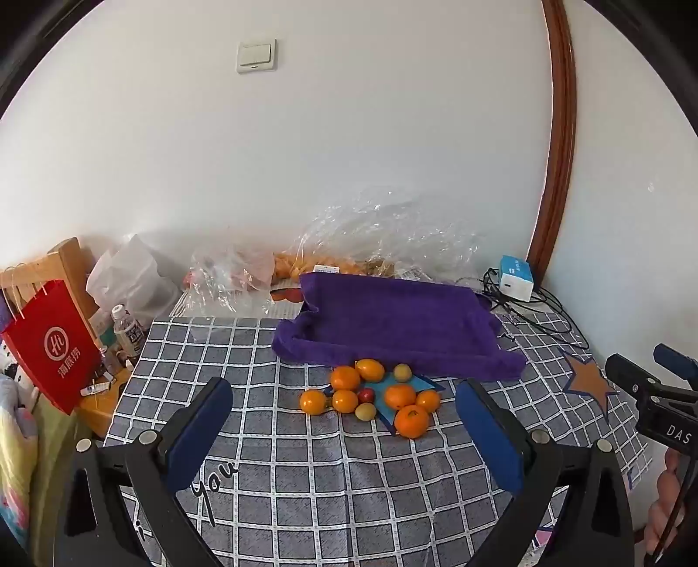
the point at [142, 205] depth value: 530 mm.
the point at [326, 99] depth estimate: 460 mm.
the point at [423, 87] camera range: 447 mm.
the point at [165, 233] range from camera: 582 mm.
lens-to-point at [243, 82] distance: 414 mm.
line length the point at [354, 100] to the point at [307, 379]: 563 mm.
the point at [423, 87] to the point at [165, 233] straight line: 737 mm.
